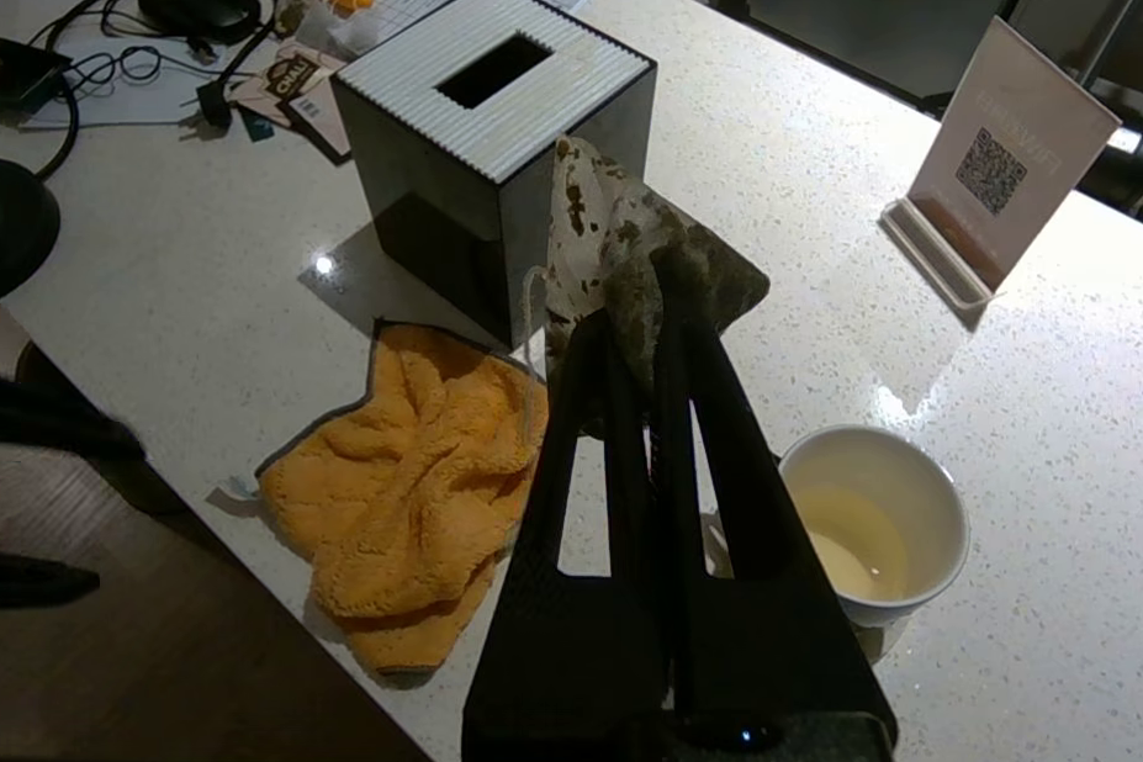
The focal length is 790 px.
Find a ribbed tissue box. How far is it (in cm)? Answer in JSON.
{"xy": [499, 77], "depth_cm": 47.6}
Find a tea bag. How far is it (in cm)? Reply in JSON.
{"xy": [619, 225], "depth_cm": 11.4}
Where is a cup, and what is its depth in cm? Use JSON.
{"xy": [877, 502], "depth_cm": 41.6}
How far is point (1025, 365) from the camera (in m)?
0.525
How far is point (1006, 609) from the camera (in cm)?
44.0
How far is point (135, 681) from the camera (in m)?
1.218
